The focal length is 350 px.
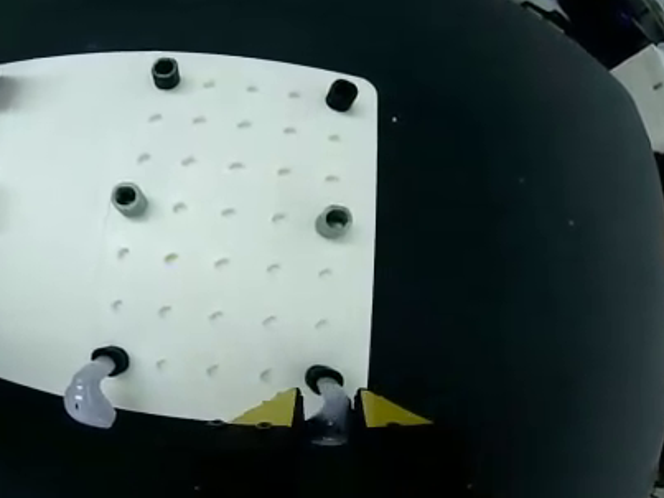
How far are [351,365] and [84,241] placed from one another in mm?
118

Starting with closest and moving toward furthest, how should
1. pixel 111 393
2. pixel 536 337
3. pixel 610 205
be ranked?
1. pixel 111 393
2. pixel 536 337
3. pixel 610 205

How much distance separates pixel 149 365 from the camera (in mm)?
111

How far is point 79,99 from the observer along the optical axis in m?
0.120

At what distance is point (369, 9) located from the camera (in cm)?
18.5

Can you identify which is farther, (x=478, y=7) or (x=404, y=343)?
(x=478, y=7)

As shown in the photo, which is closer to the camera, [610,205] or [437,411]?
[437,411]

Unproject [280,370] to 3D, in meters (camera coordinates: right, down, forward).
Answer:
(-0.019, 0.045, 0.124)

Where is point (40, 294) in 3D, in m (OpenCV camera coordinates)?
(-0.117, 0.017, 0.103)

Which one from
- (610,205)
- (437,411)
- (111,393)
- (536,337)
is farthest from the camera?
(610,205)

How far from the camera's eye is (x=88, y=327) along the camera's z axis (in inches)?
4.21

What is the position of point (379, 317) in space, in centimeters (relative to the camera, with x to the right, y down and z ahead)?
(2.1, 2.9, 14.6)

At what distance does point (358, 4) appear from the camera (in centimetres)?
18.3

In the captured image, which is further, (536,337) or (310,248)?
(536,337)

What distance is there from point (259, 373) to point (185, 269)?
4.8 cm

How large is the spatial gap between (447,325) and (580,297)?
115 mm

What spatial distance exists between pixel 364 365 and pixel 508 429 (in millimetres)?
100

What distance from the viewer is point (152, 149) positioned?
126 mm

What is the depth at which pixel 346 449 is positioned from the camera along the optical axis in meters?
0.131

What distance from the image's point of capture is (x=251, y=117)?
0.459 ft

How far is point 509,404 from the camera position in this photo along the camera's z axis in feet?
0.514

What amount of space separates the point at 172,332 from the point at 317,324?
0.055 meters

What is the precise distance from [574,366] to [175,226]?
237 mm
